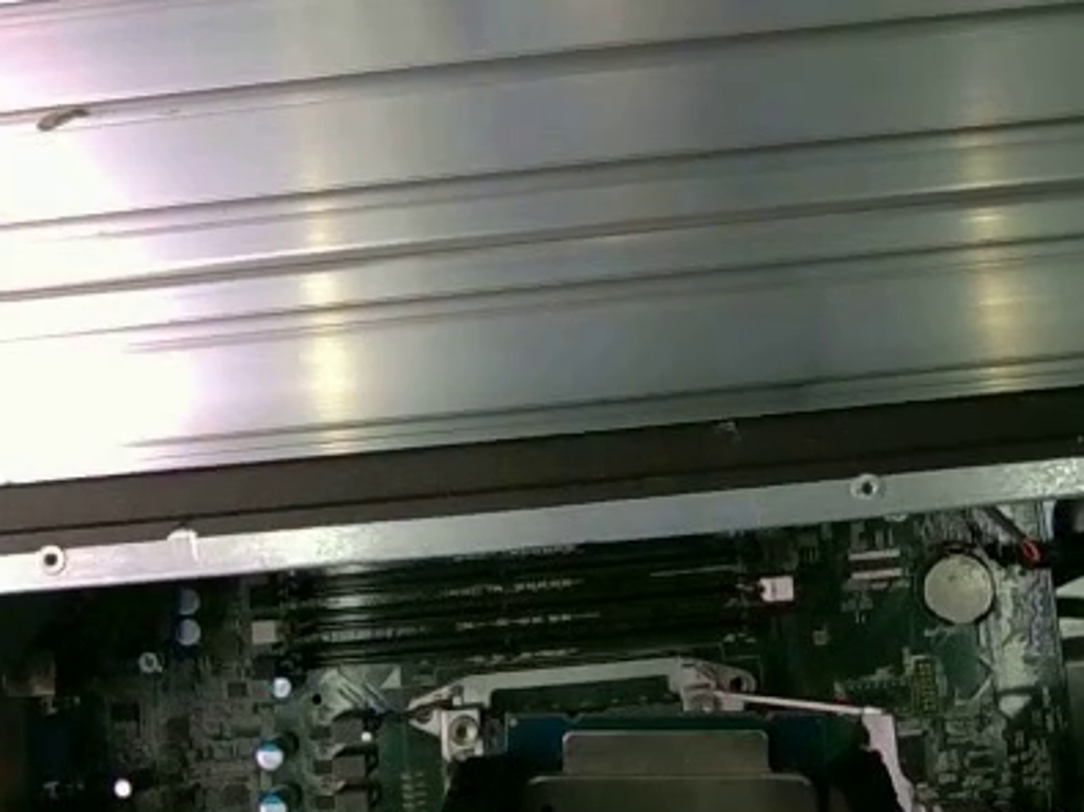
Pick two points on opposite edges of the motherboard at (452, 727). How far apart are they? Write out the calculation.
Real span ≈ 30.3 cm
Edges: (29, 755), (1062, 689)
Apparent span = √((1062 − 29)² + (755 − 689)²) = 1035 px
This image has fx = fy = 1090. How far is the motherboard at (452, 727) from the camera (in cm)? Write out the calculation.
Distance = focal length × real span / apparent span = 1090 × 30.3 / 1035 = 31.9 cm
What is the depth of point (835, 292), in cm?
36.4
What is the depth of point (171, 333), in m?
0.37
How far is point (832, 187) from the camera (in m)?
0.37
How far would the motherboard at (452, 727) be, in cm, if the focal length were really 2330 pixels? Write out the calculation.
Distance = focal length × real span / apparent span = 2330 × 30.3 / 1035 = 68.2 cm
